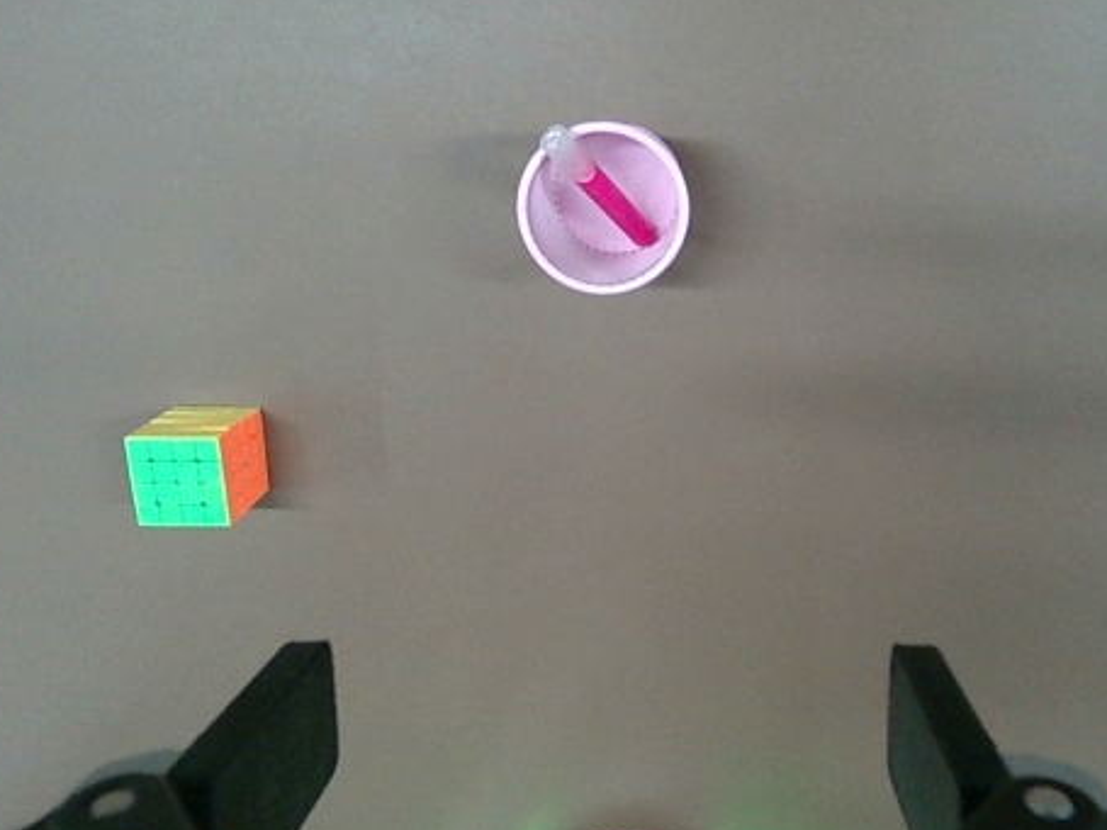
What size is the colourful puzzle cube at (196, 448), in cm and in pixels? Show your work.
Actual span ~ 7.8 cm
Edge pixels: (193, 407), (203, 525)
Span in the image = sqrt((203 - 193)**2 + (525 - 407)**2) = 118 px
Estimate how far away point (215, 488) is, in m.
0.573
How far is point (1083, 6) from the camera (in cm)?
55.1
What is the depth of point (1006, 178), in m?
0.578
